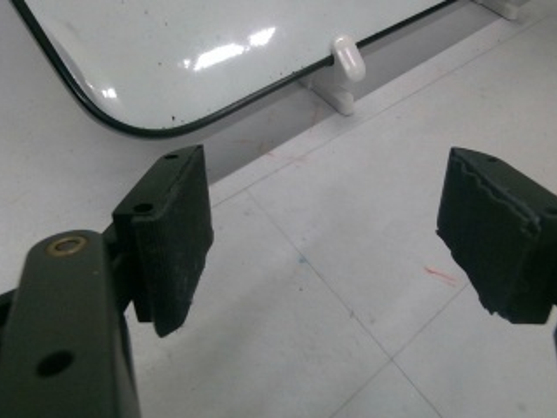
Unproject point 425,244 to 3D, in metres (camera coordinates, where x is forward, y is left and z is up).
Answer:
(0.162, -0.065, -0.016)

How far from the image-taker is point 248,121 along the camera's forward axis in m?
0.20

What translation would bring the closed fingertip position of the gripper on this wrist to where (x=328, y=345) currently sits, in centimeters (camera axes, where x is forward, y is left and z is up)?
(3.0, -0.7, -5.5)

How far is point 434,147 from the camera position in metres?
0.19

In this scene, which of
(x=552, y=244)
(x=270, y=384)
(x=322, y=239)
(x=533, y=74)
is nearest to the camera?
(x=552, y=244)

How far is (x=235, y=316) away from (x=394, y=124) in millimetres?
130

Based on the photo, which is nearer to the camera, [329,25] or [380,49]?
[329,25]

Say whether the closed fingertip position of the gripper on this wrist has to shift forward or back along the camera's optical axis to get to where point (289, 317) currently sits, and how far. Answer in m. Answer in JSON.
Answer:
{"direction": "forward", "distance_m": 0.036}

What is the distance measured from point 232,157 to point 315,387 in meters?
0.11

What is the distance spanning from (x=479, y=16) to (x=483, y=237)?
24.9 cm

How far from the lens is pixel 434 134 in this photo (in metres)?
0.20

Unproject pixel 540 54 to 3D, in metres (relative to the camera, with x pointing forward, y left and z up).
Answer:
(0.244, -0.178, 0.105)

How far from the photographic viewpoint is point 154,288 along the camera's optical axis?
0.08m

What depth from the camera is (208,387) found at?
0.13m

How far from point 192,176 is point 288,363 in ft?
0.25

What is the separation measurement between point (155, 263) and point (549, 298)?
0.276 feet

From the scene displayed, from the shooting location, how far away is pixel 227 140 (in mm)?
189

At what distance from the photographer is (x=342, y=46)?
0.580 ft

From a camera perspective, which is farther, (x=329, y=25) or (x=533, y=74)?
(x=533, y=74)

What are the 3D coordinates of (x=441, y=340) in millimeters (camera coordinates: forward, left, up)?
(140, -62, -50)

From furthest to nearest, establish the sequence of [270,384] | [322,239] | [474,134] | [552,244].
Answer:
[474,134]
[322,239]
[270,384]
[552,244]

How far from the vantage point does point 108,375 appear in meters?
0.05

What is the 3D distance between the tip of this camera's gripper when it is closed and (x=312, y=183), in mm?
70

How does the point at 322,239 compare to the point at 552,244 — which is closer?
the point at 552,244

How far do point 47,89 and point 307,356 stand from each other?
0.18 m

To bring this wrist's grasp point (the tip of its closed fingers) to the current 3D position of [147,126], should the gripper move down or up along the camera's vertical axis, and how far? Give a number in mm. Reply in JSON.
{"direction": "up", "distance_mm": 26}

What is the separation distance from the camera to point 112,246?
8.1cm
